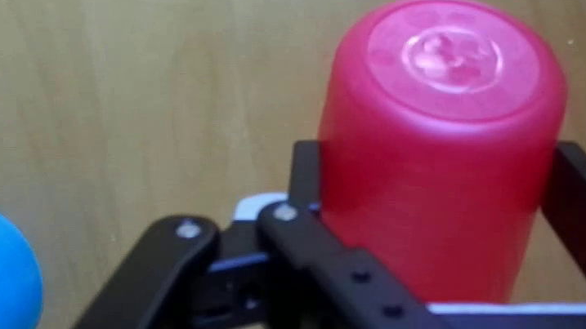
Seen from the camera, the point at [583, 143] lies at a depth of two hundred nineteen millimetres.
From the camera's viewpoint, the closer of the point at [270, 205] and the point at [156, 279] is the point at [156, 279].
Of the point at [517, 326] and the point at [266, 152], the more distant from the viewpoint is the point at [266, 152].
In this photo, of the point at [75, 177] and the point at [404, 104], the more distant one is the point at [75, 177].
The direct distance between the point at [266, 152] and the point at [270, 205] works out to one hundred sixteen millimetres.
